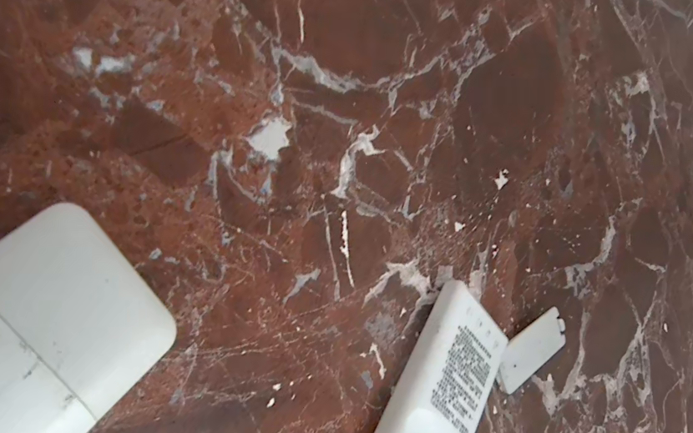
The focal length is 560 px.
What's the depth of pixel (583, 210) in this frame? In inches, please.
15.4
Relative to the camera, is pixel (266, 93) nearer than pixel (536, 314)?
Yes
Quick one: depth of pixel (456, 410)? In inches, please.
10.1
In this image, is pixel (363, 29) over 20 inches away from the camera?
No
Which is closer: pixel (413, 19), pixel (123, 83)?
pixel (123, 83)
